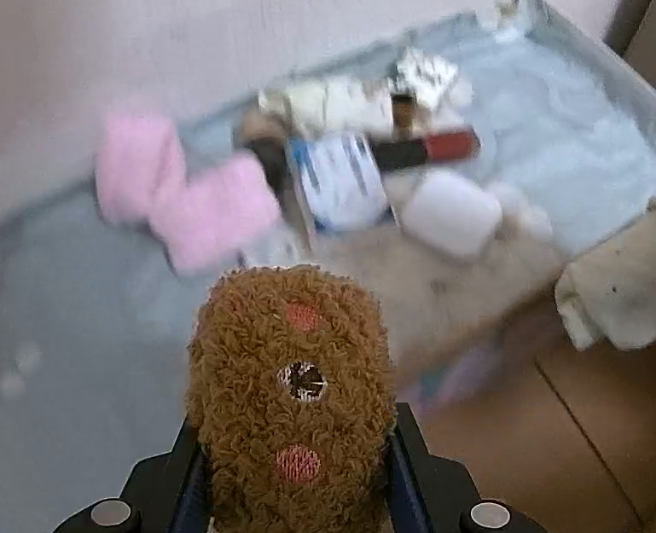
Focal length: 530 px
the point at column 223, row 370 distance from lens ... 10.5 cm
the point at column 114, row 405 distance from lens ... 30.7 cm
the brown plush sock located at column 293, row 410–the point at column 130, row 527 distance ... 4.1 cm
